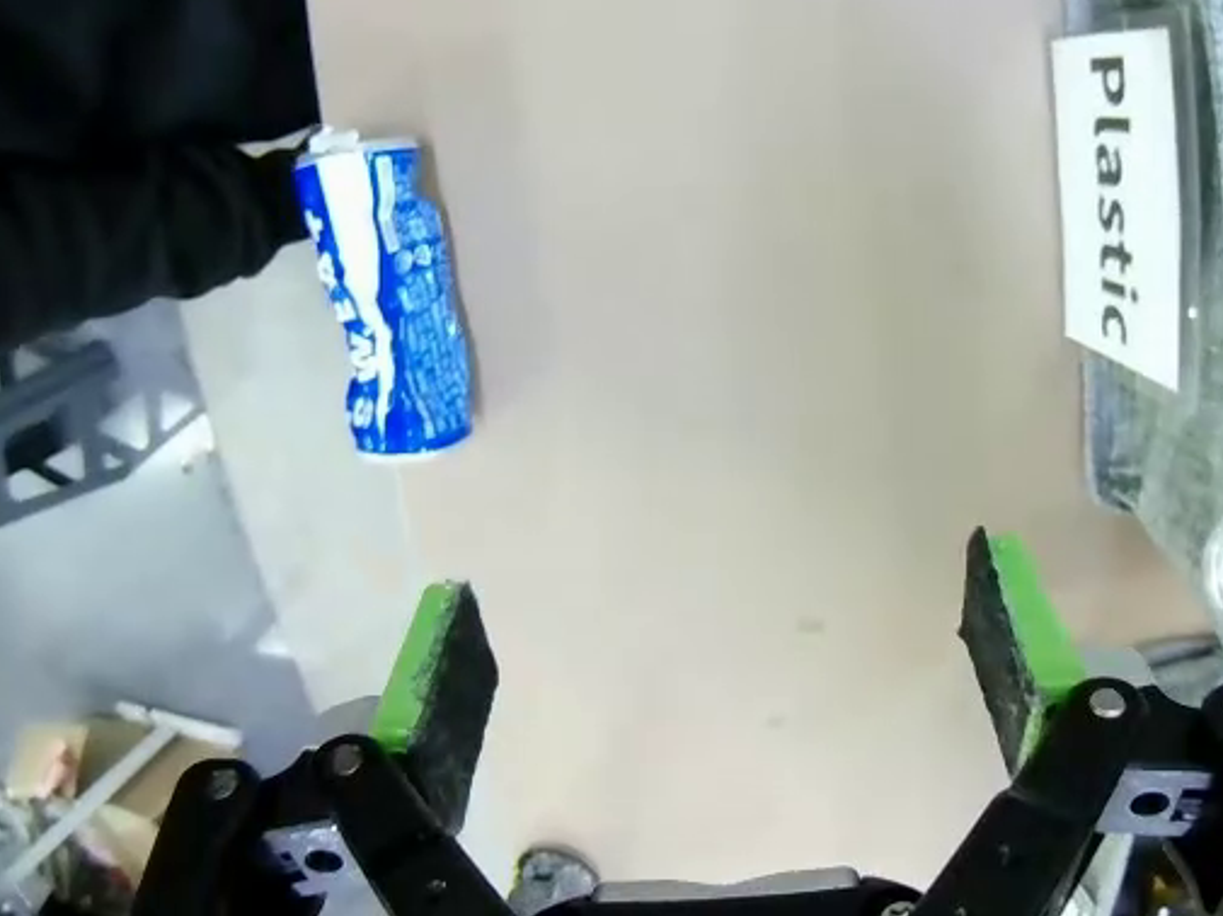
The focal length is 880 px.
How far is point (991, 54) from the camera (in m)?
0.287
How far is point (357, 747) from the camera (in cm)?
9.4
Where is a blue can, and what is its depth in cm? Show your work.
Position in the image: (383, 265)
Endpoints: (353, 130), (424, 455)
Span in pixels = sqrt((424 - 353)**2 + (455 - 130)**2) = 333 px
True span ~ 13.0 cm
Depth = focal length * true span / span in pixels = 880 * 13.0 / 333 = 34.4 cm
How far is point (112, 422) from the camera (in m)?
1.642
